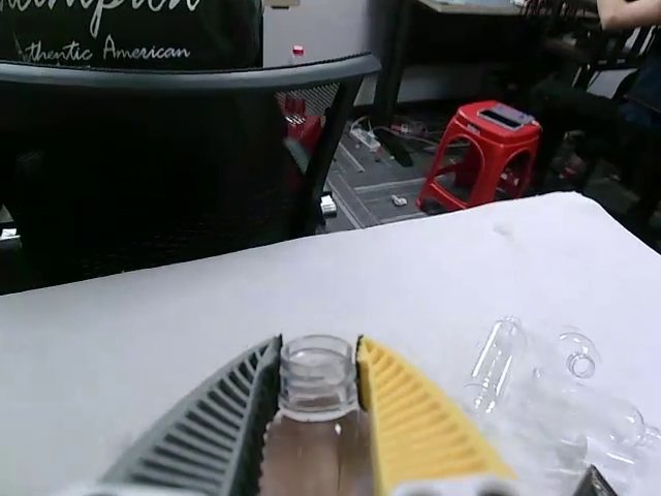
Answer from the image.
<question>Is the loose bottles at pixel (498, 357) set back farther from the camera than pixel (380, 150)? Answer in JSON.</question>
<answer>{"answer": false}</answer>
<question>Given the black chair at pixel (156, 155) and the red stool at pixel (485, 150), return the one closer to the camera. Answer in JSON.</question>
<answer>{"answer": "black chair"}</answer>
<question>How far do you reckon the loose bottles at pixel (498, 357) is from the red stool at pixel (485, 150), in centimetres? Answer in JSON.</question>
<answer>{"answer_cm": 125}</answer>
